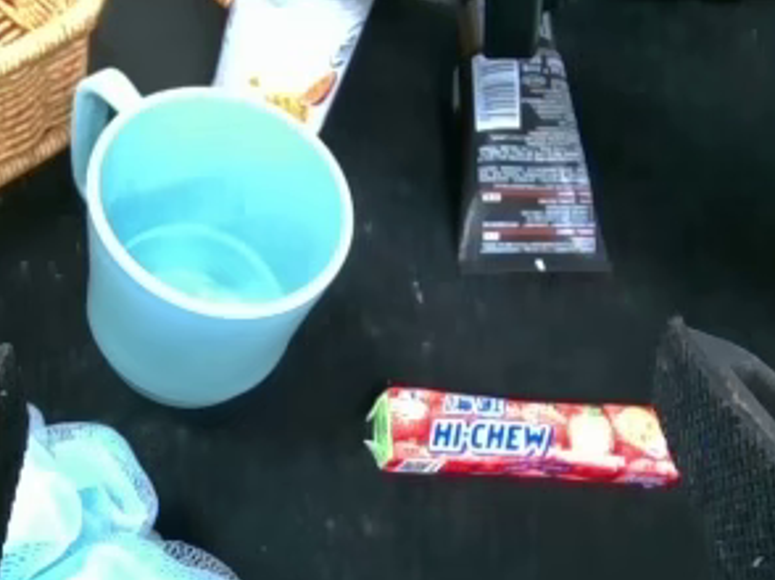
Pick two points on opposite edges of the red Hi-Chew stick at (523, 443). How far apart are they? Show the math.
Actual size ≈ 2.9 cm
Opposite edges: (522, 475), (526, 402)
Size in pixels = √((526 - 522)² + (475 - 402)²) = 73 px
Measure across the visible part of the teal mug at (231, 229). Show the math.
Actual size ≈ 7.7 cm
Opposite edges: (91, 244), (350, 218)
Size in pixels = √((350 - 91)² + (244 - 218)²) = 260 px
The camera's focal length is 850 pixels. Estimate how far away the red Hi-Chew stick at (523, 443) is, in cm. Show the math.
Distance from the camera = focal length × actual size / size in pixels = 850 × 2.9 / 73 = 33.8 cm
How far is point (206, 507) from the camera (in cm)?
30.7
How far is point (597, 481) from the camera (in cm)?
34.3
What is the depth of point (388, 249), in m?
0.37
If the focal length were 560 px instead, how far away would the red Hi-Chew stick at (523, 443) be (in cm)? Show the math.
Distance from the camera = focal length × actual size / size in pixels = 560 × 2.9 / 73 = 22.2 cm
